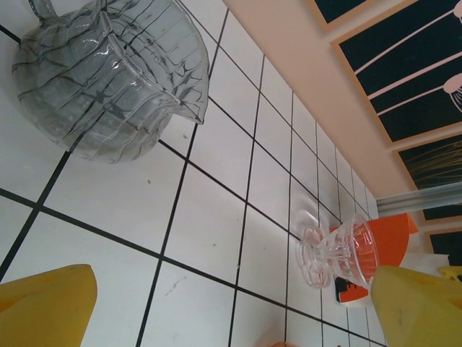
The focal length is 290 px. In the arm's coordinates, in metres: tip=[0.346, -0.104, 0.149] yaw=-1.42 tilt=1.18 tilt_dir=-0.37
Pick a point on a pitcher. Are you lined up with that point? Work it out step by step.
Pitcher: pixel (105, 71)
Spot straight below the gripper: (57, 295)
Gap right in the picture ~ -0.034 m (measured in the arm's xy plane; from this camera angle, the point appears right of the landing spot)
Gap up in the picture ~ 0.107 m
Picture right, in the arm's axes = (cos(yaw), sin(yaw)) = (cos(-1.42), sin(-1.42)) = (0.150, -0.989)
Picture up, in the arm's axes = (-sin(yaw), cos(yaw)) = (0.989, 0.150)
Move = gap right * picture right + gap up * picture up = -0.034 * (0.150, -0.989) + 0.107 * (0.989, 0.150) = (0.101, 0.050) m
Goal = tip + move = (0.346, -0.104) + (0.101, 0.050) = (0.447, -0.054) m
Distance to move = sqrt(0.101**2 + 0.050**2) = 0.113 m
Lined up (within 0.02 m)? 0.113 >= 0.02, so no
